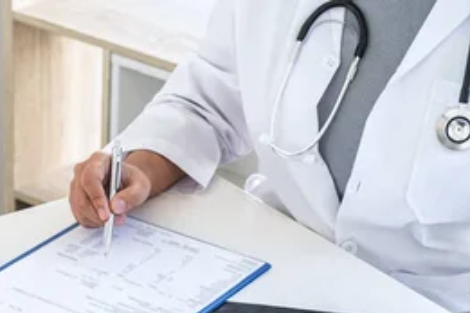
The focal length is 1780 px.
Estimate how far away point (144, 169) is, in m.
1.92
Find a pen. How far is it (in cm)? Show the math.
Position in the image: (112, 193)
Endpoints: (107, 252), (117, 143)
Size in the image = √((117 − 107)² + (252 − 143)²) = 109 px
Real size ≈ 11.1 cm
Depth = focal length × real size ÷ size in the image = 1780 × 11.1 ÷ 109 = 181.3 cm
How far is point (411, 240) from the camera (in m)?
1.90
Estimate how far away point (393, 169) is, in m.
1.85
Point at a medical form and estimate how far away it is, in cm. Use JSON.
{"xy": [103, 294], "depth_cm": 172.8}
